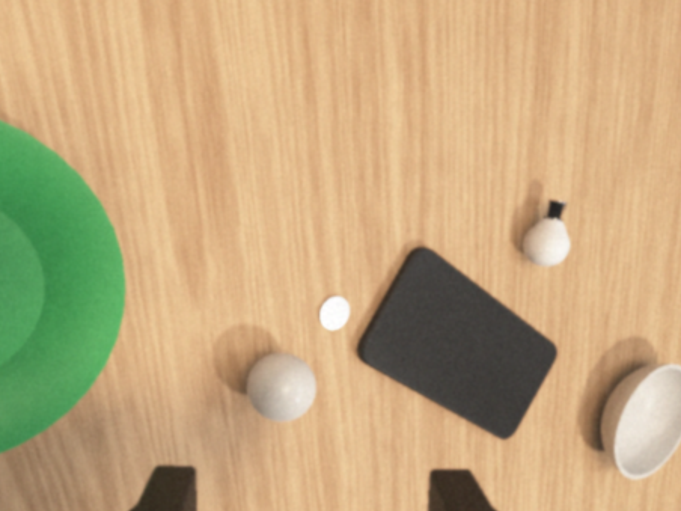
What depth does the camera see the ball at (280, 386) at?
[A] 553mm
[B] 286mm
B
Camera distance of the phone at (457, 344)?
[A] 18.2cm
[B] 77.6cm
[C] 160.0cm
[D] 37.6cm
D
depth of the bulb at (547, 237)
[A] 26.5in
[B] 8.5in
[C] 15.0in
C
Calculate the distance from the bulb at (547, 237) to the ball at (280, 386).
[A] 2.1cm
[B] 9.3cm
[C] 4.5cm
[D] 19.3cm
D
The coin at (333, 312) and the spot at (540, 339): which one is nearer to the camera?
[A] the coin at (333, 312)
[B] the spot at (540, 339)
A
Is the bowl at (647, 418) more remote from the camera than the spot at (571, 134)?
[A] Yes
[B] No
A
